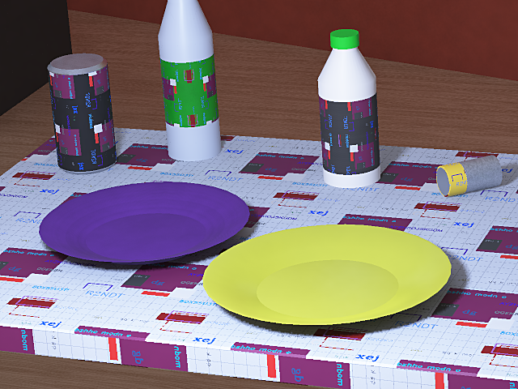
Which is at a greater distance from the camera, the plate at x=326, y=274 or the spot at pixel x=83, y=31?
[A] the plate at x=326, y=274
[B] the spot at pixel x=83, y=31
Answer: [B] the spot at pixel x=83, y=31
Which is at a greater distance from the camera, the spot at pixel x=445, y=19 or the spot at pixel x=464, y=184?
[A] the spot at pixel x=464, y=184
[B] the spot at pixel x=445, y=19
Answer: [B] the spot at pixel x=445, y=19
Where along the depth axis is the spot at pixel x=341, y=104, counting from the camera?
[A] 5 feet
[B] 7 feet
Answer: [B] 7 feet
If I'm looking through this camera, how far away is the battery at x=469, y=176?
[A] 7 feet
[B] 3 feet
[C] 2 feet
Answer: [A] 7 feet
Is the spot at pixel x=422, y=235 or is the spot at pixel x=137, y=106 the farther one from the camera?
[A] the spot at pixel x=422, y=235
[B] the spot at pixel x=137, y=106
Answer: [B] the spot at pixel x=137, y=106
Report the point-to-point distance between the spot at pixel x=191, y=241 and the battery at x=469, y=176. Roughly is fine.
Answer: 1 foot
